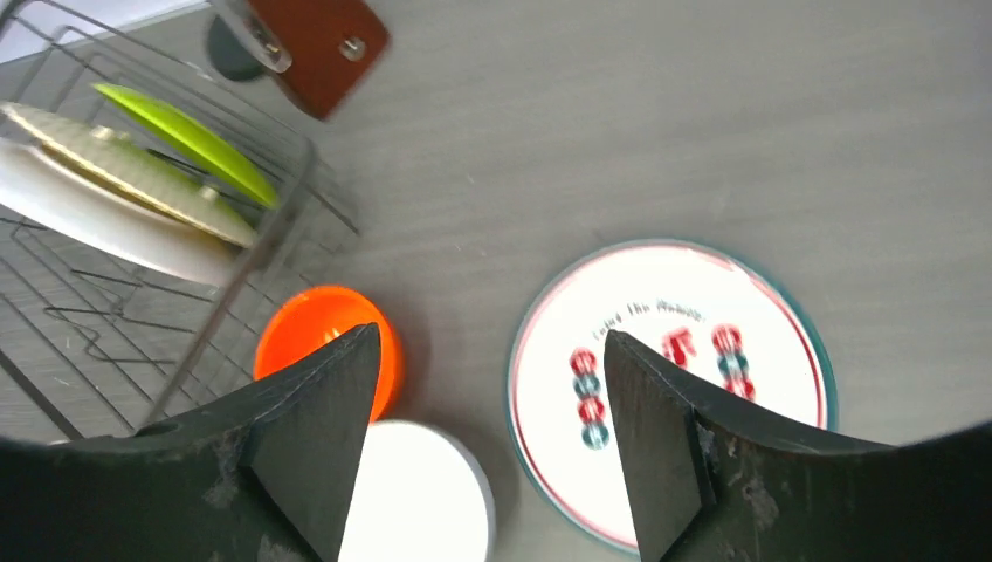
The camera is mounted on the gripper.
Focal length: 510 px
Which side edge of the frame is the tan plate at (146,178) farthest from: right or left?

right

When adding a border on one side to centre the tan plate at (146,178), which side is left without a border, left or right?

right

